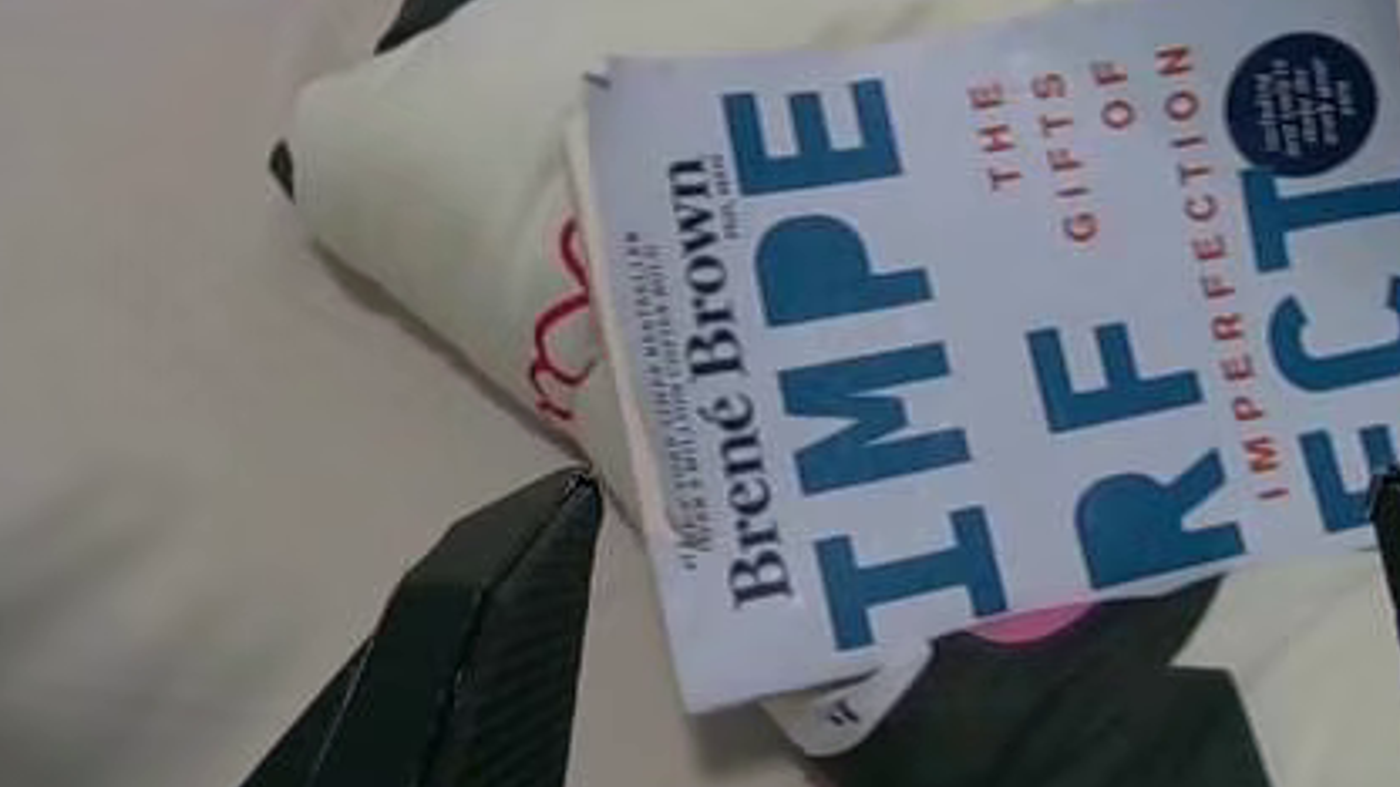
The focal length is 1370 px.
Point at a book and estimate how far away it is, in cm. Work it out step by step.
Pixel: (1034, 314)
Endpoints: (975, 31), (1076, 604)
Size in the image = sqrt((1076 - 975)^2 + (604 - 31)^2) = 582 px
Physical size ≈ 13.8 cm
Depth = focal length * physical size / size in the image = 1370 * 13.8 / 582 = 32.5 cm
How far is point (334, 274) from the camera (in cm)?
43.3
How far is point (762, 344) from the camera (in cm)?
30.8
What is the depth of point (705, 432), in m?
0.302
